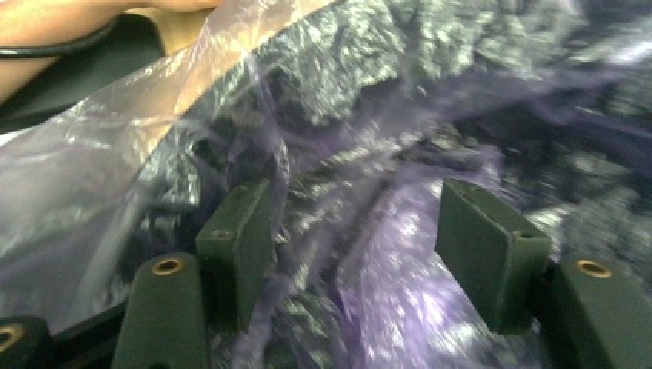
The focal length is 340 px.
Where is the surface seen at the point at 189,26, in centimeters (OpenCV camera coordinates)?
(-14.8, -17.2, 36.2)

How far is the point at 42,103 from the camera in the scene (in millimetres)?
337

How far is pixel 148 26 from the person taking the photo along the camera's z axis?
0.356 metres

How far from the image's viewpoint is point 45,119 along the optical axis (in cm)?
34.7

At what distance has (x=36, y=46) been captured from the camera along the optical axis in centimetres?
31.1

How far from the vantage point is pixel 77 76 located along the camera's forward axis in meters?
0.341

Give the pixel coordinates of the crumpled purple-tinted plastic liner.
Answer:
[369, 231]

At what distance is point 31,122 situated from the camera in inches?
13.64

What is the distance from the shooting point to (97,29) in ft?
1.104

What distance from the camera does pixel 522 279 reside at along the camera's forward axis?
71 mm

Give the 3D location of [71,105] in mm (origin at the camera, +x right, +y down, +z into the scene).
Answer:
(-261, -81, 341)
